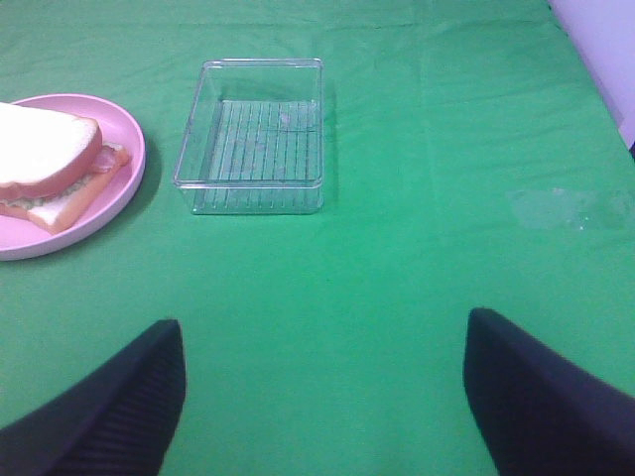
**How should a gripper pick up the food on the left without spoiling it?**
Gently, without squeezing the bread

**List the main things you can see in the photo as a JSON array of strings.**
["sandwich", "pink plate", "wire basket", "green table surface", "dark gripper fingers"]

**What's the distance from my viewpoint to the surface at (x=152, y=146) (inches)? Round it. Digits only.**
20

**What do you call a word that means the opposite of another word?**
An antonym

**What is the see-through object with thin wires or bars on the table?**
A wire basket or rack

